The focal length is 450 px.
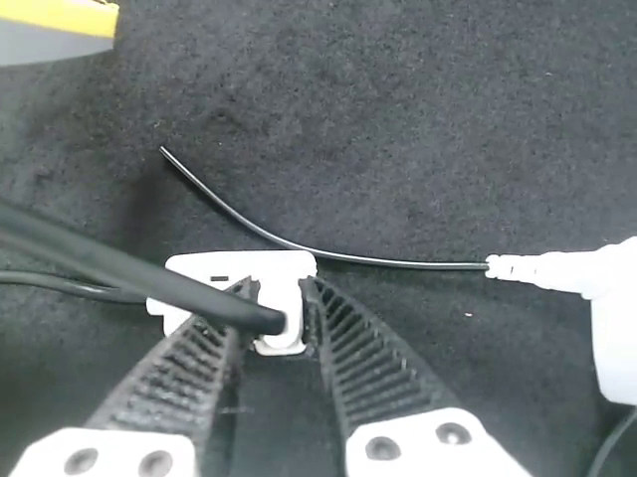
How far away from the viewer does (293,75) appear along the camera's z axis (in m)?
0.177

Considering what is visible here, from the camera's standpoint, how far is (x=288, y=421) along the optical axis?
0.502 feet

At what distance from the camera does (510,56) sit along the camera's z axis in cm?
17.5

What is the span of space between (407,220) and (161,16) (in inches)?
5.07

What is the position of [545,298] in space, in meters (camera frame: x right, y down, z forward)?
(0.081, 0.023, 0.157)

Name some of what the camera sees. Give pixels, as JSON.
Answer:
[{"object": "thin black tail wire", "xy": [328, 256]}, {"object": "thick black cord", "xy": [130, 273]}]

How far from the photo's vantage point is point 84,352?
0.161 m

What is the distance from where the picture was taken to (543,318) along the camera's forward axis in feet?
0.512

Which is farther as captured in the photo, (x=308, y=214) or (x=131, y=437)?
(x=308, y=214)

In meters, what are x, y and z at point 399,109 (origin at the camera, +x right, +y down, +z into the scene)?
(0.033, -0.046, 0.173)

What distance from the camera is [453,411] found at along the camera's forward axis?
0.082 meters

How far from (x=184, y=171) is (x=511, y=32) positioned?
137mm

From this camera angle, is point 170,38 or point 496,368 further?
point 170,38

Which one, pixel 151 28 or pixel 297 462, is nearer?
pixel 297 462

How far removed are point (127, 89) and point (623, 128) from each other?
189mm

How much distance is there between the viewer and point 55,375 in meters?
0.160

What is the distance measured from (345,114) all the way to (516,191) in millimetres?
69

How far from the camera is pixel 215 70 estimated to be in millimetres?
179
